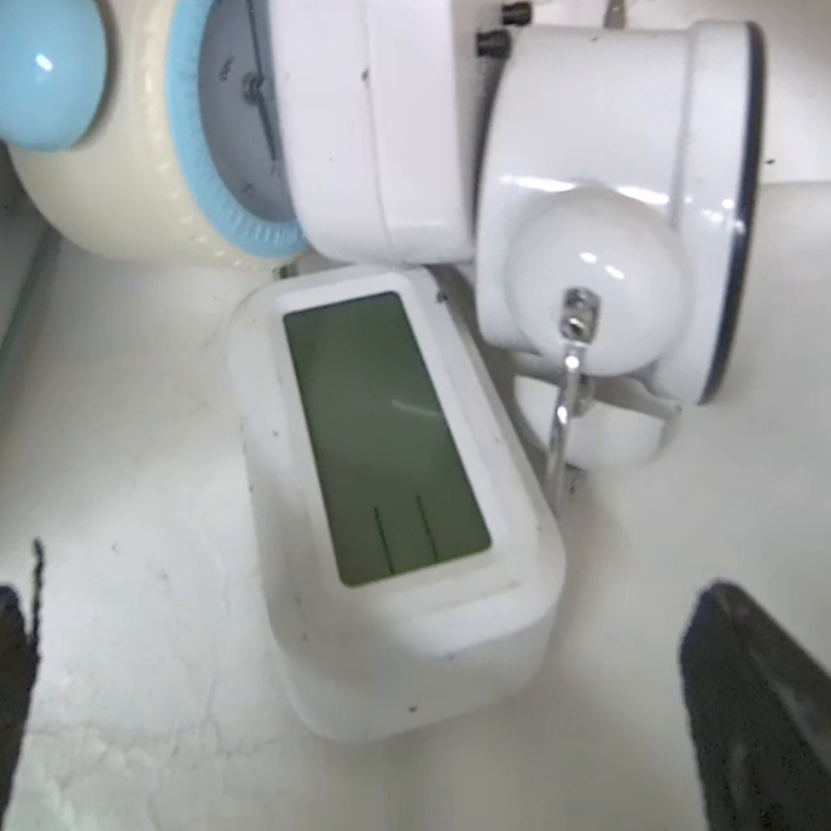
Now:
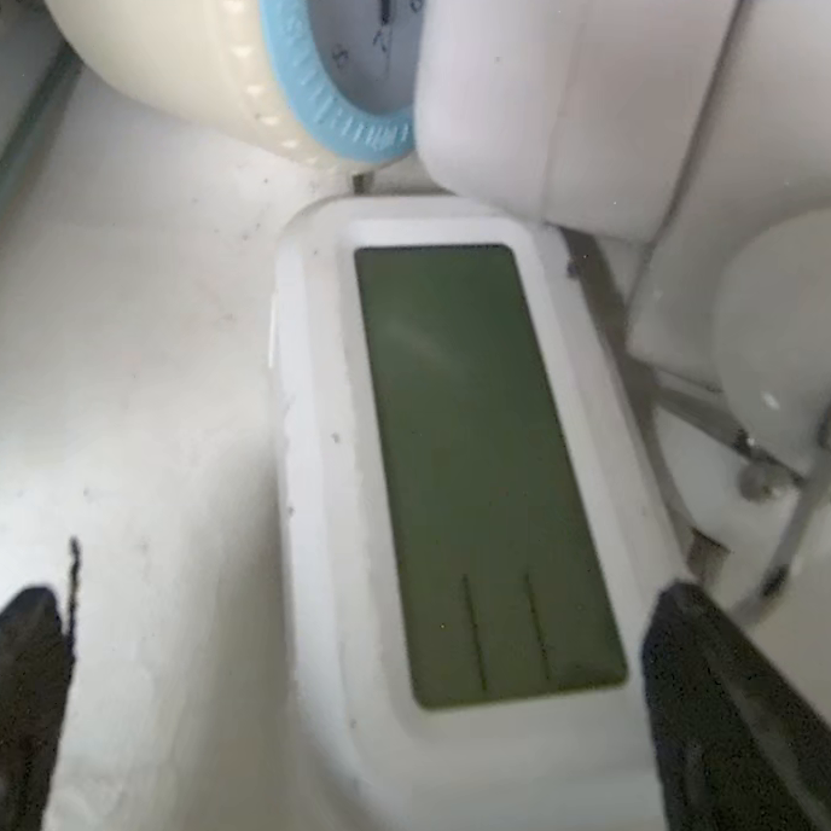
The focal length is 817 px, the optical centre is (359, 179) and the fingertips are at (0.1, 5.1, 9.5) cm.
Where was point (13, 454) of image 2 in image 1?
[53, 534]
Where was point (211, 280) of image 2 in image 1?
[186, 381]
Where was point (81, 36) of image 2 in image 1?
[61, 216]
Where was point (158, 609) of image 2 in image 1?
[181, 617]
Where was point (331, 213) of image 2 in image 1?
[262, 295]
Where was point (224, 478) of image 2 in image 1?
[216, 516]
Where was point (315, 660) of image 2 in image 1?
[270, 573]
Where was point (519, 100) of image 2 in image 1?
[351, 182]
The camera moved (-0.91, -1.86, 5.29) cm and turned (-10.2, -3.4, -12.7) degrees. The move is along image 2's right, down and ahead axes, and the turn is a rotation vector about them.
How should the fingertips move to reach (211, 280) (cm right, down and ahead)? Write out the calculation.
Same point in image 1: (186, 381)
Lens distortion: small, but non-square pixels can throw off triangulation
Depth by eye ≈ 15.2 cm
Right of the camera = (x − centre x) × depth ÷ focal length = (211 − 359) × 15.2 ÷ 817 = -2.8 cm
Down from the camera = (y − centre y) × depth ÷ focal length = (280 − 179) × 15.2 ÷ 817 = 1.9 cm
Offset = (right, down, depth) − fingertips = (-2.8, 1.9, 15.2) − (0.1, 5.1, 9.5) = (-2.9, -3.2, 5.7) cm
Between the fingers? no
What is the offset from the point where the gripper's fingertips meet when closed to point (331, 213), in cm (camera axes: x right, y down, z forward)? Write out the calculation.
Same point in image 1: (262, 295)
Lens distortion: small, but non-square pixels can throw off triangulation
Depth by eye ≈ 12.9 cm
Right of the camera = (x − centre x) × depth ÷ focal length = (331 − 359) × 12.9 ÷ 817 = -0.4 cm
Down from the camera = (y − centre y) × depth ÷ focal length = (213 − 179) × 12.9 ÷ 817 = 0.5 cm
Offset = (right, down, depth) − fingertips = (-0.4, 0.5, 12.9) − (0.1, 5.1, 9.5) = (-0.5, -4.6, 3.4) cm
Between the fingers? no
